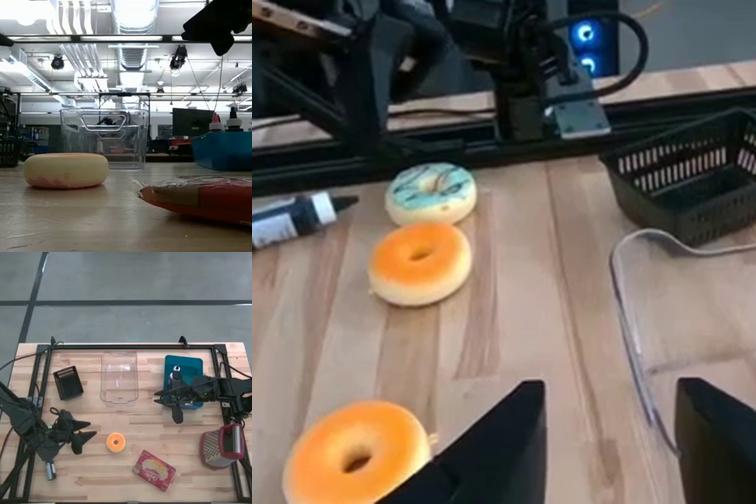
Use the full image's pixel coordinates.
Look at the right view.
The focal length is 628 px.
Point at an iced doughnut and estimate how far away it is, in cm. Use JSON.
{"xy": [431, 194], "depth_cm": 55.3}
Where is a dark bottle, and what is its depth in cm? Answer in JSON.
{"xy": [285, 217], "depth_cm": 54.5}
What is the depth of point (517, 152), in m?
0.628
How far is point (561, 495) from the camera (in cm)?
35.6
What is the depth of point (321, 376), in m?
0.438
